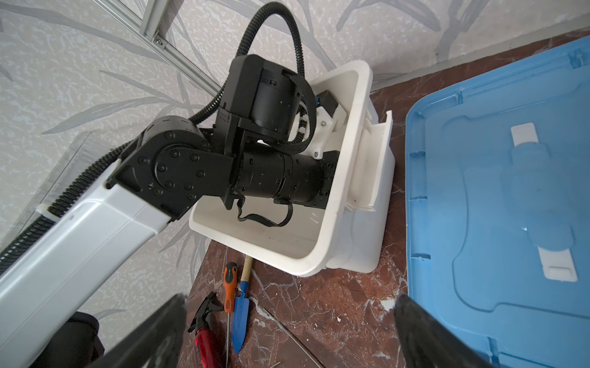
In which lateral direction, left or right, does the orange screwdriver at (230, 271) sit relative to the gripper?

Left

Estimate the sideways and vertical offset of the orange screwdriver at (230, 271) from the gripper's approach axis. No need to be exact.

0.13m to the left, 0.31m down

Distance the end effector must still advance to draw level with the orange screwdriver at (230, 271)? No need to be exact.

About 0.29m

